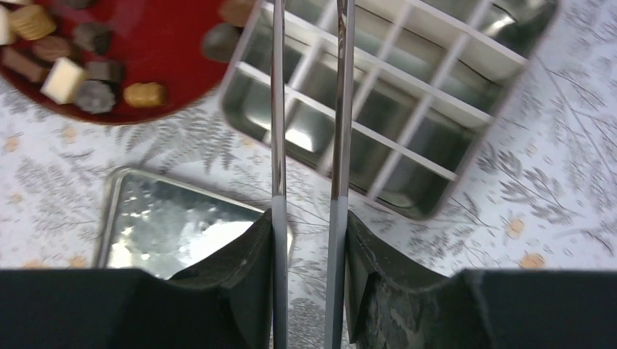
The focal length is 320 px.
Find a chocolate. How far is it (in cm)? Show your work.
Position in the image: (91, 33)
Opposite edges: (86, 50), (97, 22)
Span in the image = √((97 − 86)² + (50 − 22)²) = 30 px
Real span ≈ 2.6 cm
Depth = focal length × real span / span in the image = 320 × 2.6 / 30 = 27.7 cm
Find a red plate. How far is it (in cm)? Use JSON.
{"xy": [159, 27], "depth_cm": 27.6}
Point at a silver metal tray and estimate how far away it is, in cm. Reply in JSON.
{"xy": [170, 222], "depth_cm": 30.1}
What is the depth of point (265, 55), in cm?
26.9
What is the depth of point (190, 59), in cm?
27.7
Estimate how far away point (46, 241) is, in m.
0.319
